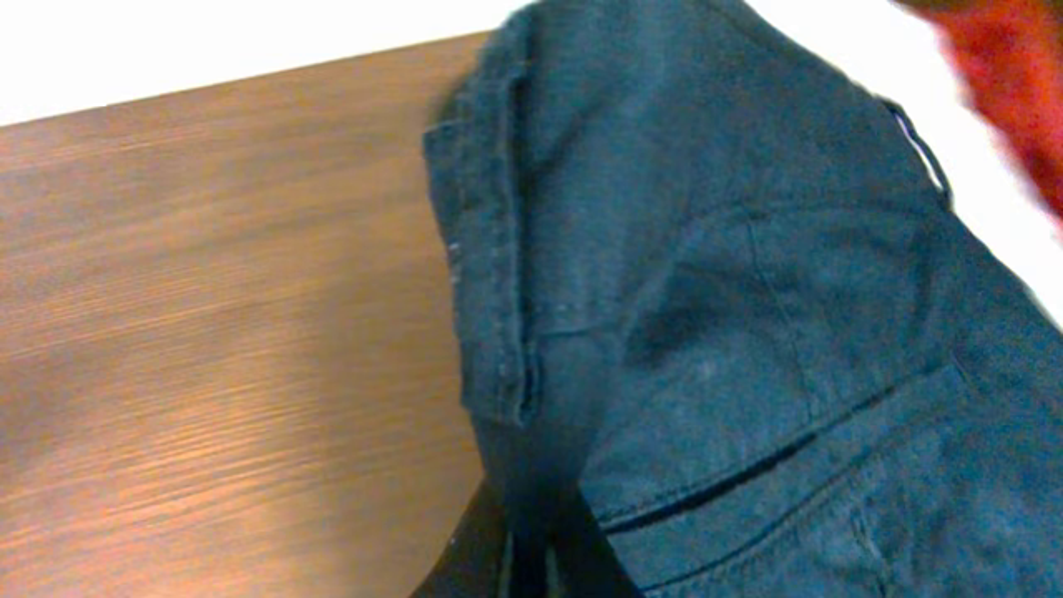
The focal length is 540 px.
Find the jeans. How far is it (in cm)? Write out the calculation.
Location: (729, 284)
Opposite edges: (454, 299), (1032, 299)
Size in pixels = 1032 - 454 = 578 px
Physical size ~ 29.2 cm
Depth = focal length * physical size / size in pixels = 540 * 29.2 / 578 = 27.3 cm
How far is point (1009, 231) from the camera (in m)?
0.28
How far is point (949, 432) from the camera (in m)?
0.25
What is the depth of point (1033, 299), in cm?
26.9
